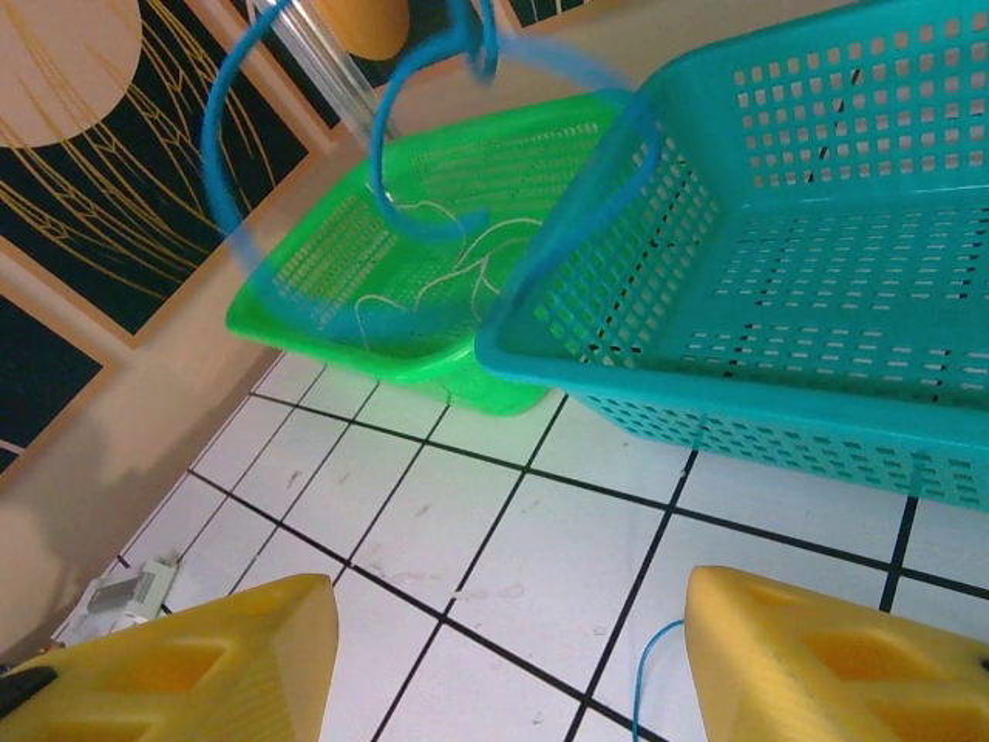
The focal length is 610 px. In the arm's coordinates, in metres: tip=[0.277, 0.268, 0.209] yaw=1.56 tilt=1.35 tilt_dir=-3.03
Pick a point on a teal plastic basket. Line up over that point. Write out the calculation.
Teal plastic basket: at (781, 309)
Going straight down, the gripper lands: below the picture
Offset right in the picture ~ 0.083 m
Offset up in the picture ~ 0.242 m
Picture right, in the arm's axes = (cos(yaw), sin(yaw)) = (cos(1.56), sin(1.56)) = (0.011, 1.000)
Picture up, in the arm's axes = (-sin(yaw), cos(yaw)) = (-1.000, 0.011)
Move = offset right * picture right + offset up * picture up = 0.083 * (0.011, 1.000) + 0.242 * (-1.000, 0.011) = (-0.241, 0.086) m
New position = tip + move = (0.277, 0.268) + (-0.241, 0.086) = (0.036, 0.354) m
Length of the move = sqrt((-0.241)**2 + 0.086**2) = 0.256 m
Already lined up (within 0.02 m)? 0.256 >= 0.02, so no
